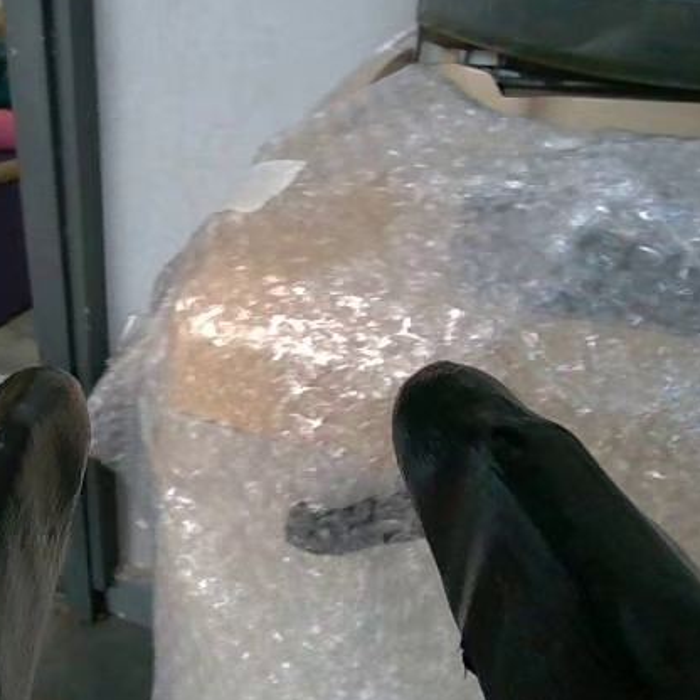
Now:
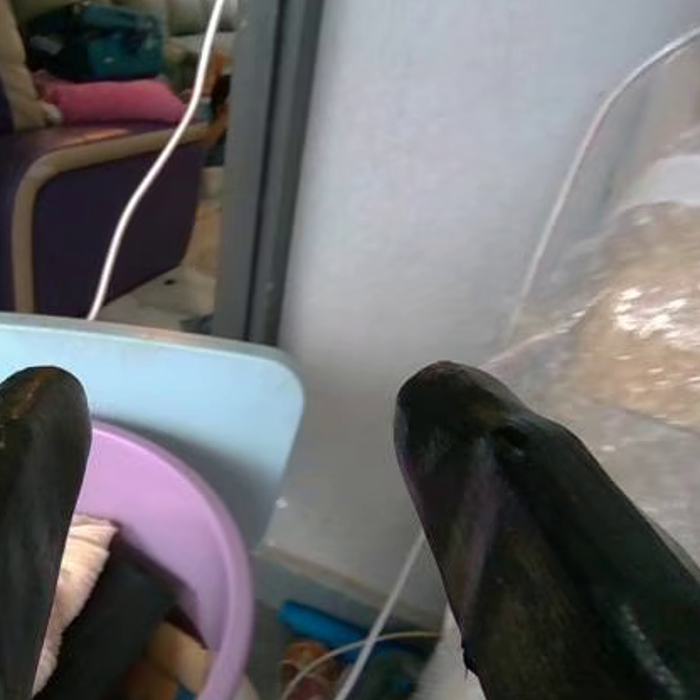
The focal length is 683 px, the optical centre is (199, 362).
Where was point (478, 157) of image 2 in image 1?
hidden
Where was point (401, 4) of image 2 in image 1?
[165, 21]
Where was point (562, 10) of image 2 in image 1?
[310, 18]
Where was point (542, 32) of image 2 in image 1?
[296, 40]
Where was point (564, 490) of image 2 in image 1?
on the gripper
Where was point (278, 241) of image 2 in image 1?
[90, 264]
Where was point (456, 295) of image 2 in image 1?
hidden
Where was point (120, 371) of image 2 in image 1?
out of view
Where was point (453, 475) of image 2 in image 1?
on the gripper
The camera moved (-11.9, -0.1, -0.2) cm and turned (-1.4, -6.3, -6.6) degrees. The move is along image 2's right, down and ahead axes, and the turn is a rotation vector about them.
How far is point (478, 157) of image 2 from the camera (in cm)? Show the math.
Same point in image 1: hidden, so can't triangulate
Depth ≈ 69.5 cm
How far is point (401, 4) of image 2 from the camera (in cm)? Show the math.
Same point in image 1: (165, 21)
Lens distortion: small
With the camera's turn undone = (165, 21) rotated by (1.4, 6.3, 6.6) degrees = (281, 1)
Parallax in x = 281 - 401 = -120 px
Pixels from centre = 281 - 199 = 82 px
Depth = (focal length * move right - pixels from centre * move ahead) / parallax = (683 * (-11.9) - 82 * (-0.2)) / (-120) = (-8127.7 - (-16.4)) / (-120) = -8111.3 / (-120) = 67.6 cm
